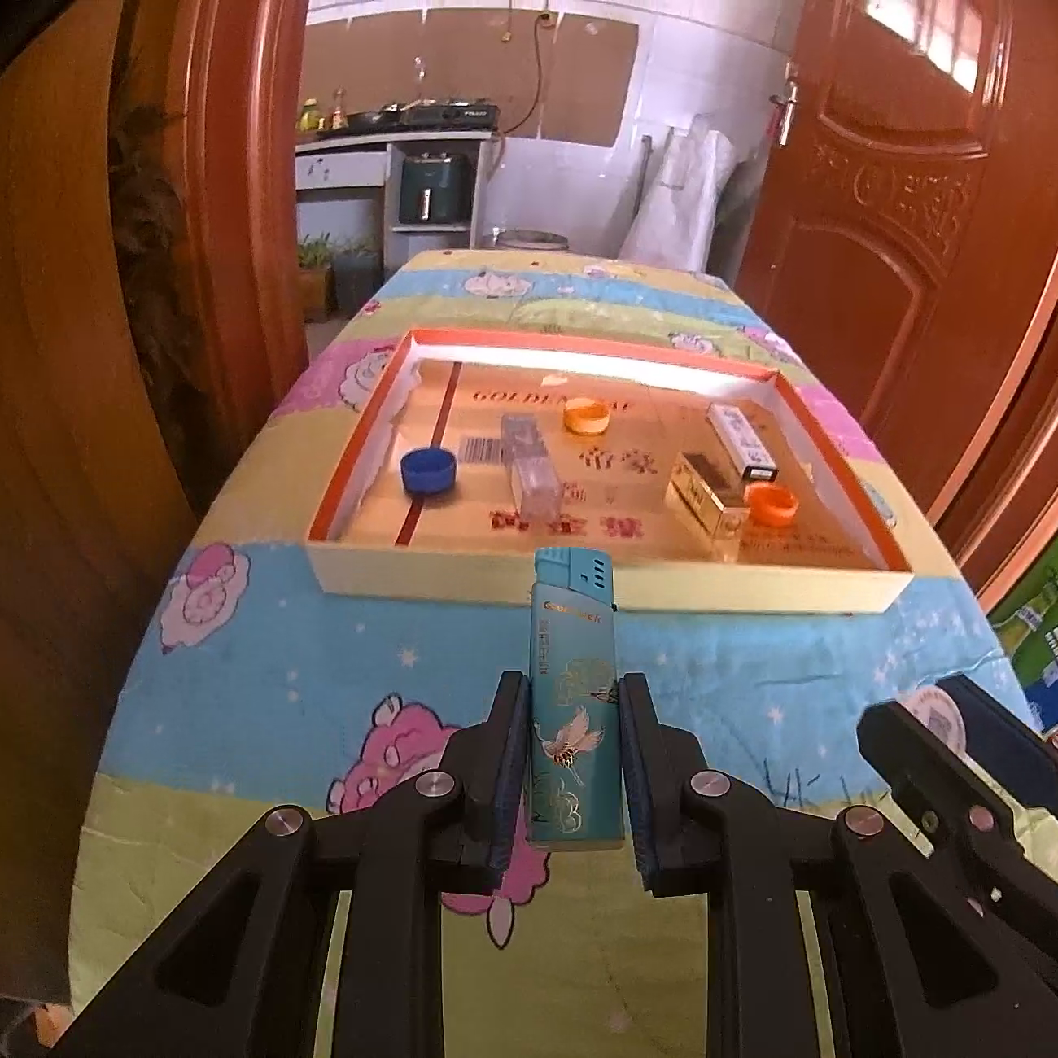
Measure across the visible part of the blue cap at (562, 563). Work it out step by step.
Actual span ~ 2.3 cm
Opposite edges: (535, 555), (612, 580)
Apparent span = sqrt((612 - 535)**2 + (580 - 555)**2) = 81 px
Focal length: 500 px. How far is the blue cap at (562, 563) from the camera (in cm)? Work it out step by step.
Depth = focal length * actual span / apparent span = 500 * 2.3 / 81 = 14.2 cm
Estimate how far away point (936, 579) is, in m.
0.281
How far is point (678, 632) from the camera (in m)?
0.222
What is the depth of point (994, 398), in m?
0.479
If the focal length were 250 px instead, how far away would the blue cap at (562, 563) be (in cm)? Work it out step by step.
Depth = focal length * actual span / apparent span = 250 * 2.3 / 81 = 7.1 cm
